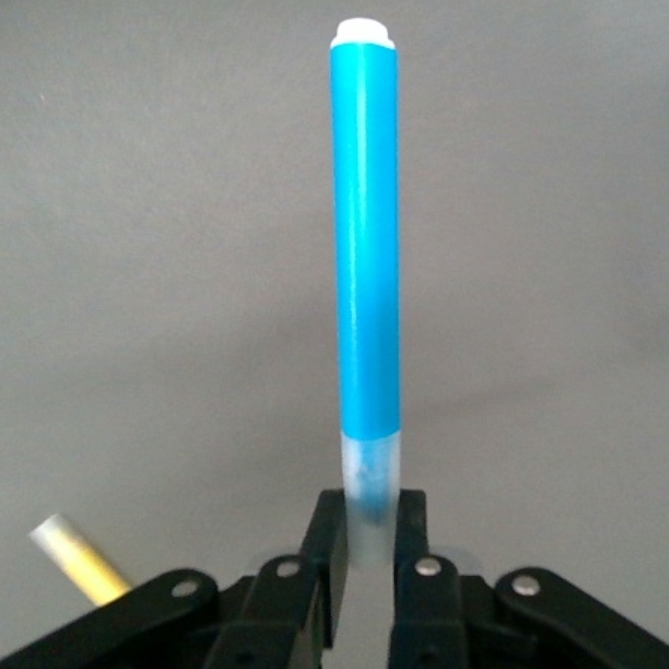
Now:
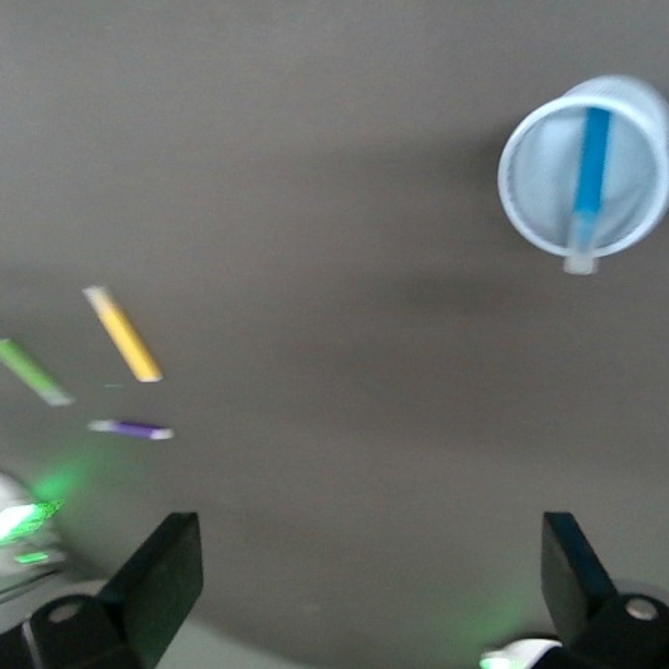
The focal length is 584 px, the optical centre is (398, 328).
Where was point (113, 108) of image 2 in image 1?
[56, 219]
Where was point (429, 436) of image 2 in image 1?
[650, 573]
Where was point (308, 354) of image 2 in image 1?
[434, 508]
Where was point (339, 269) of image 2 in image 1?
[472, 358]
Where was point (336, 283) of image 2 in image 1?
[469, 381]
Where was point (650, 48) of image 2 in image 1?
out of view
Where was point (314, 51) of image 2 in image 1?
[397, 30]
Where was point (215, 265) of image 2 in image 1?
[258, 416]
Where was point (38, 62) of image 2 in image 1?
out of view
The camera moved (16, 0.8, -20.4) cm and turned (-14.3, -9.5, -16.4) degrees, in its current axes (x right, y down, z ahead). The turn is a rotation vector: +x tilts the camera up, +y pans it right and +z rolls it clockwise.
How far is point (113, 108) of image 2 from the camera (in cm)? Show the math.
Match in image 1: (56, 219)
Lens distortion: small
Corrected for the turn = (56, 219) rotated by (14.3, 9.5, 16.4) degrees = (213, -10)
Disparity in y = -10 − 108 = -118 px
Pixels from centre = -10 − 328 = -338 px
Depth = (focal length × move down − pixels from centre × move ahead) ÷ disparity = (584 × 0.8 − (-338) × (-20.4)) ÷ (-118) = (467.2 − 6895.2) ÷ (-118) = -6428 ÷ (-118) = 54.5 cm
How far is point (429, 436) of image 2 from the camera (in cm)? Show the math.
Match in image 1: (650, 573)
Lens distortion: small
Corrected for the turn = (650, 573) rotated by (14.3, 9.5, 16.4) degrees = (684, 501)
Disparity in x = 684 − 429 = 255 px
Pixels from centre = 684 − 398 = 286 px
Depth = (focal length × move right − pixels from centre × move ahead) ÷ disparity = (584 × 16 − 286 × (-20.4)) ÷ 255 = (9344 − (-5834.4)) ÷ 255 = 15178.4 ÷ 255 = 59.5 cm
